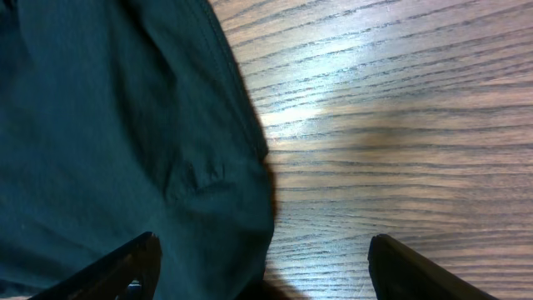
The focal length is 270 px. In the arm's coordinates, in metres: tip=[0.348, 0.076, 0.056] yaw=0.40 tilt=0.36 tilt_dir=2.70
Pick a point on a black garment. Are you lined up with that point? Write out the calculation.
Black garment: at (134, 146)
Spot straight below the gripper: (291, 191)
Offset right in the image: about -0.102 m
Offset up in the image: about 0.023 m
Image right, in the arm's axes = (cos(yaw), sin(yaw)) = (cos(0.40), sin(0.40)) = (0.921, 0.389)
Image up, in the arm's axes = (-sin(yaw), cos(yaw)) = (-0.389, 0.921)
Move = offset right * image right + offset up * image up = -0.102 * (0.921, 0.389) + 0.023 * (-0.389, 0.921) = (-0.103, -0.018) m
New position = tip + move = (0.348, 0.076) + (-0.103, -0.018) = (0.245, 0.058) m
Length of the move = sqrt((-0.103)^2 + (-0.018)^2) = 0.105 m
Lined up (within 0.02 m)? 0.105 >= 0.02, so no
